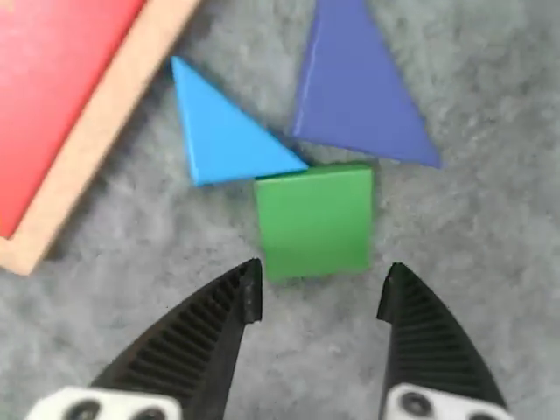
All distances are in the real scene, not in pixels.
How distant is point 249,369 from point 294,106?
101 mm

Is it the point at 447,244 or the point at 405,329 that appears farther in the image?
the point at 447,244

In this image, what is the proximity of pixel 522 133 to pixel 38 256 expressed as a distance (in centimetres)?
16.1

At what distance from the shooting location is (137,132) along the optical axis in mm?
119

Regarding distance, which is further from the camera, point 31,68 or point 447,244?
point 447,244

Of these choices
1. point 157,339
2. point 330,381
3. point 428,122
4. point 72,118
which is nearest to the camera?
point 157,339

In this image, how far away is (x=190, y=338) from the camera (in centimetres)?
9.3

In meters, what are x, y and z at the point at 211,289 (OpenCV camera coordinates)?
(-0.021, 0.022, 0.109)

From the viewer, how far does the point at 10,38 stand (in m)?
0.101

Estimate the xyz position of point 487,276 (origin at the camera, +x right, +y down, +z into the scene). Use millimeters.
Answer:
(77, 26, 152)

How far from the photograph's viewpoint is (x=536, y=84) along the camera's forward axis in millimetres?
129

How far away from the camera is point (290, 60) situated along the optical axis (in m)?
0.119

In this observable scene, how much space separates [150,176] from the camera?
0.407 ft

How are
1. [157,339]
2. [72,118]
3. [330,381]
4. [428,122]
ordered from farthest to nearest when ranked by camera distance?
[330,381] > [428,122] > [72,118] > [157,339]

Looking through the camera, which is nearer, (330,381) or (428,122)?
(428,122)

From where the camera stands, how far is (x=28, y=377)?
0.142m

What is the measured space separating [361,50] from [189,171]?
0.207 feet

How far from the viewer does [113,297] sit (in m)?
0.135

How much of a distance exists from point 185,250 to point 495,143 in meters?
0.111

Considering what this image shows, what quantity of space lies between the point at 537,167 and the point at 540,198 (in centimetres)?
1.2

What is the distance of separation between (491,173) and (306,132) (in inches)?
2.72

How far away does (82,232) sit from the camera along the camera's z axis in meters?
0.127

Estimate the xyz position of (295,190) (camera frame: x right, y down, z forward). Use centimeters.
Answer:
(0.2, -0.6, 12.1)
